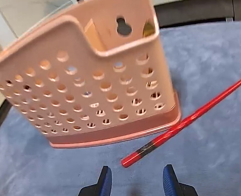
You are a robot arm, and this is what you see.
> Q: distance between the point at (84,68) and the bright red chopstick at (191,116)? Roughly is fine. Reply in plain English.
The estimated distance from the bright red chopstick at (191,116) to the point at (84,68) is 123 mm.
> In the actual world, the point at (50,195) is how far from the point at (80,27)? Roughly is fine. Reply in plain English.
The Euclidean distance from the point at (50,195) to the point at (80,27) measures 185 mm.
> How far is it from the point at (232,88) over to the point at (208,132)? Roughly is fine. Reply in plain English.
The segment joining the point at (232,88) and the point at (208,132) has a length of 73 mm.
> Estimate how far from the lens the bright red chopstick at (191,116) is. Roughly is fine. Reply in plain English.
Relative to the camera, the bright red chopstick at (191,116) sits at a depth of 188 mm.
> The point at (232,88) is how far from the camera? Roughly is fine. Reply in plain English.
The estimated depth of the point at (232,88) from the camera is 194 mm.
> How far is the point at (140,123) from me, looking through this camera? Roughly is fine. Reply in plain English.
The camera is separated from the point at (140,123) by 191 mm.
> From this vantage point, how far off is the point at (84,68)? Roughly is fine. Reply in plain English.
The distance from the camera to the point at (84,68) is 146 mm.
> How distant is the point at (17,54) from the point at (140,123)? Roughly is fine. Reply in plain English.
The point at (140,123) and the point at (17,54) sit about 139 mm from each other.
